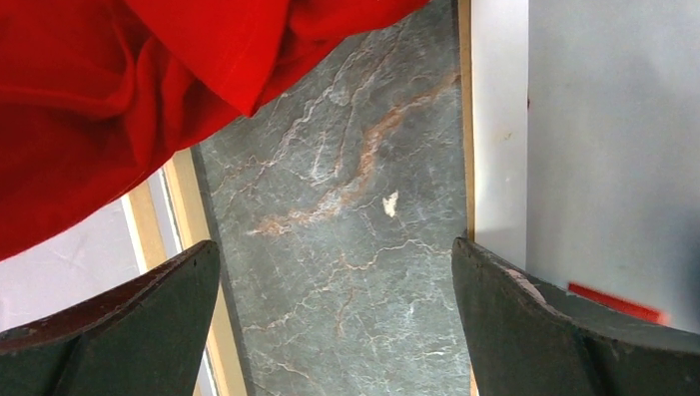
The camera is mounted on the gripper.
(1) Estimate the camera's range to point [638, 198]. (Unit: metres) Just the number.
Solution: 0.113
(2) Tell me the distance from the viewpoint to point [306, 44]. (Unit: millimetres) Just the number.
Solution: 155
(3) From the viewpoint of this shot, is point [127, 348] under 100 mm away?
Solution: Yes
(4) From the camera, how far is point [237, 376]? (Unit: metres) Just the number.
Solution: 0.266
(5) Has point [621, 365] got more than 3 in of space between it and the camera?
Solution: No
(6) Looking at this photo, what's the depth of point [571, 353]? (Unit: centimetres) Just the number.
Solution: 7.4
